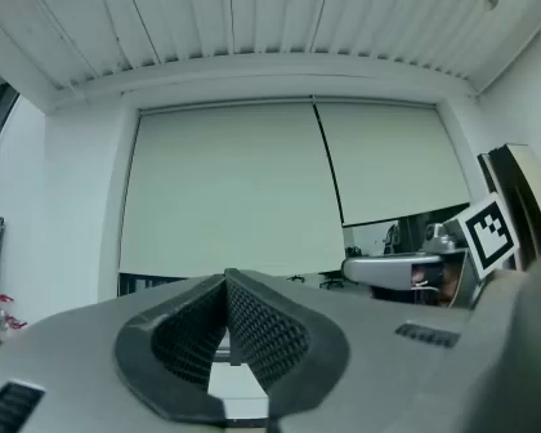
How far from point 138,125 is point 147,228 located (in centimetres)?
100.9

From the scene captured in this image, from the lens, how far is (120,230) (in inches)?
49.08

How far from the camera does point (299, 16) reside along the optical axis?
3.456ft

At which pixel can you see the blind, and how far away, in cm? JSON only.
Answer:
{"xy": [232, 187], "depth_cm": 142.4}

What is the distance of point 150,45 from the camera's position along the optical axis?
0.988 meters

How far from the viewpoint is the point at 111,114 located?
1.165m

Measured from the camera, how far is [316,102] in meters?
1.653

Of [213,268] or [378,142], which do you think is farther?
[378,142]

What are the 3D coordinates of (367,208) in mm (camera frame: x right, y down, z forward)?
(776, -48, 1547)

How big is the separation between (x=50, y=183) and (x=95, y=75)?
1.156 m

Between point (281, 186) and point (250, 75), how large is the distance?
0.987 m

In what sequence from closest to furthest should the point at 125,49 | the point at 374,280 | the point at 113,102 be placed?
the point at 374,280
the point at 125,49
the point at 113,102

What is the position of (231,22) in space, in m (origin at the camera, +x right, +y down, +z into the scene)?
(-0.215, -1.462, 1.007)

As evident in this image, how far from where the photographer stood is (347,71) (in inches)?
57.95

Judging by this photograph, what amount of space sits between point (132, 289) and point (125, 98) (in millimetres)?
1739

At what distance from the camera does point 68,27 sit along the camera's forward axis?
1.656 ft

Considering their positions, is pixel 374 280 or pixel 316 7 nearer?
pixel 374 280

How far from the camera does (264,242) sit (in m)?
1.394
